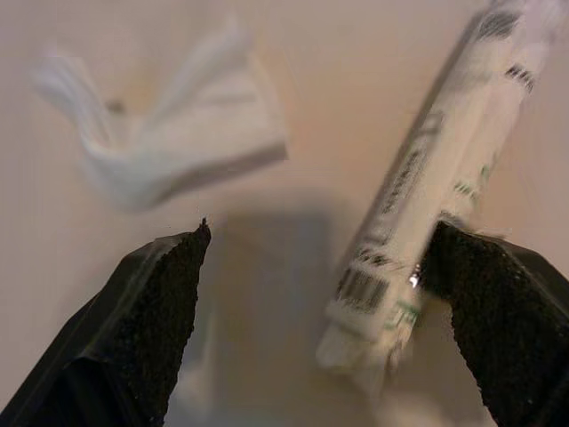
Seen from the camera, of the point at x=268, y=193 and the point at x=442, y=410 the further one is the point at x=268, y=193.
In this image, the depth of the slim printed wrapper at x=436, y=192 is roughly 10.3 cm.
From the viewpoint of this photo, the point at x=313, y=353 is 10.2 cm away.
The point at x=458, y=201 lies at roughly 10.1 cm from the camera.
